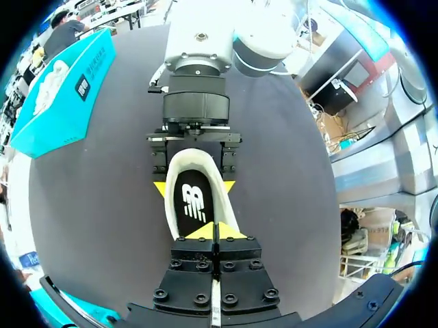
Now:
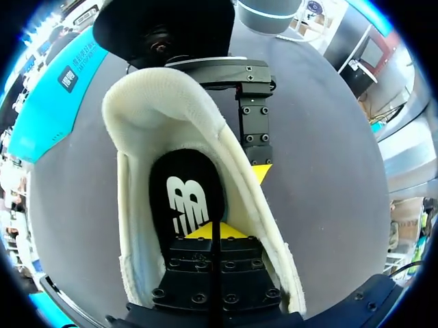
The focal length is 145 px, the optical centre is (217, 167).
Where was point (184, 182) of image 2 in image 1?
[191, 187]
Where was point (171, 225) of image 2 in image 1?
[182, 209]
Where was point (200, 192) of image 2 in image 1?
[199, 192]
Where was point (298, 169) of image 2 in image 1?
[254, 181]
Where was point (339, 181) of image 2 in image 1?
[285, 190]
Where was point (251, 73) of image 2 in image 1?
[230, 137]
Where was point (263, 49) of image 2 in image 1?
[247, 86]
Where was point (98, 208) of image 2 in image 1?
[120, 201]
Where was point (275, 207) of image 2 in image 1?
[238, 203]
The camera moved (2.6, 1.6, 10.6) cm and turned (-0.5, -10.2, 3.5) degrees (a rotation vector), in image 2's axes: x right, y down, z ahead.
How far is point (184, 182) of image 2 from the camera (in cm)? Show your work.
In image 1: (191, 187)
Lens distortion: small
Corrected for the turn = (191, 187) rotated by (0.5, 10.2, -3.5) degrees = (218, 186)
Disparity in x = 218 − 184 = 34 px
Pixels from centre = 218 − 217 = 1 px
Depth = (focal length × move right − pixels from centre × move ahead) / disparity = (145 × 2.6 − 1 × 10.6) / 34 = (377 − 10.6) / 34 = 366.4 / 34 = 10.8 cm
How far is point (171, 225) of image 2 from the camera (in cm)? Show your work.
In image 1: (182, 209)
Lens distortion: too large to triangulate
Depth ≈ 10.2 cm
